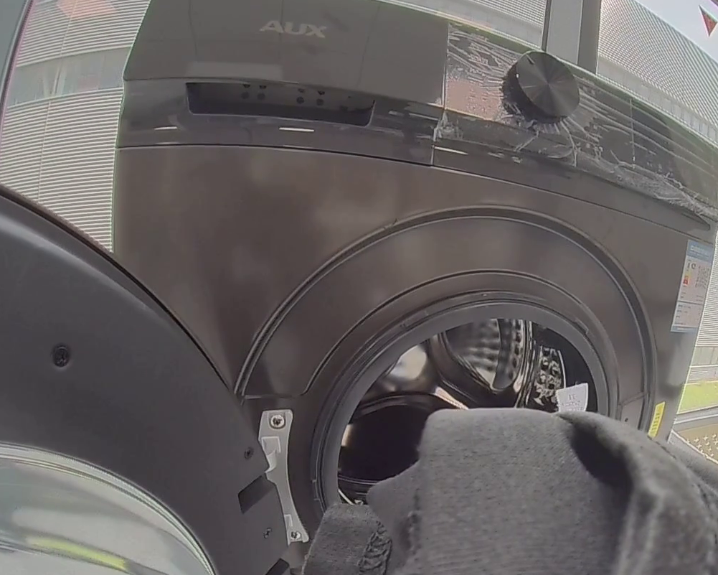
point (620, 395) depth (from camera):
13 in.
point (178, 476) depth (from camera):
7 in.
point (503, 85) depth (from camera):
10 in.
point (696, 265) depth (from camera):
13 in.
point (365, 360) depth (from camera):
11 in.
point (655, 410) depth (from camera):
13 in.
